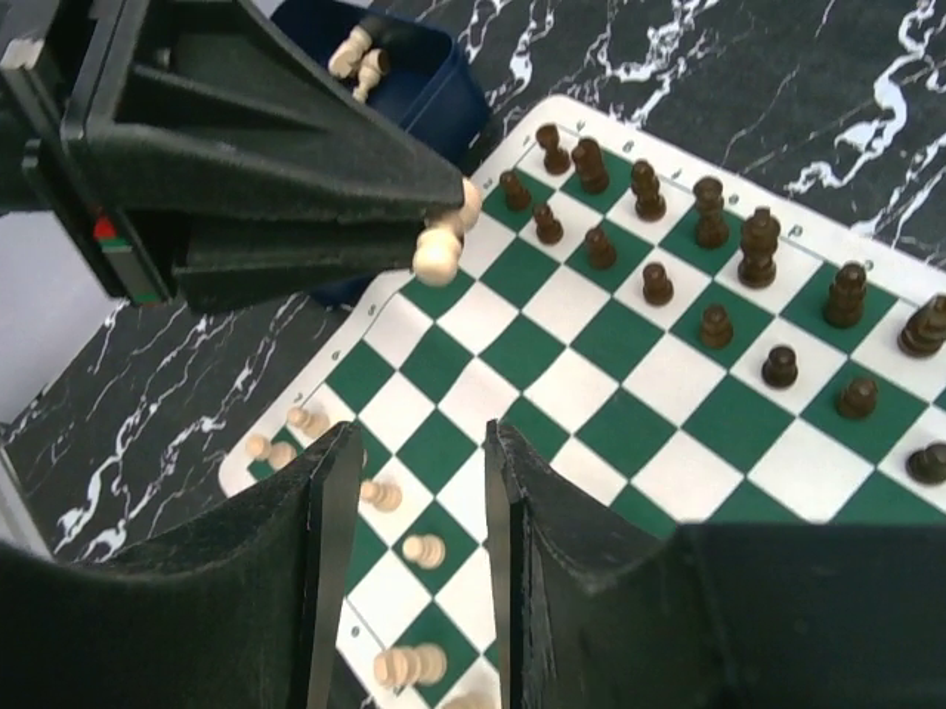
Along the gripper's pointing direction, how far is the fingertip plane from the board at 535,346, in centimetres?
15.4 centimetres
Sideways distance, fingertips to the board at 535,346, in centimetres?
right: 5.6 centimetres
